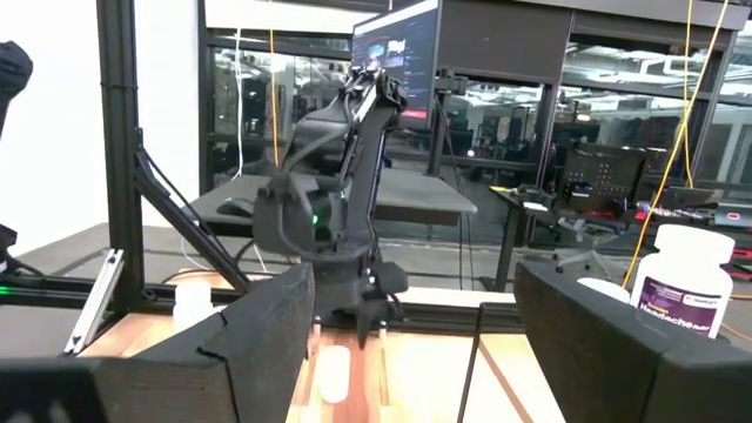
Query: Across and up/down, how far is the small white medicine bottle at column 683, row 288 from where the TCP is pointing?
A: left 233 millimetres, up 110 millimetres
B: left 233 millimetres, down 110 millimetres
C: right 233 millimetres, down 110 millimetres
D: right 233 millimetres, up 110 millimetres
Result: C
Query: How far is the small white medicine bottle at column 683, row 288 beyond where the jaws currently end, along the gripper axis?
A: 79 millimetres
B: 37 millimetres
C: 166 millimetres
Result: C
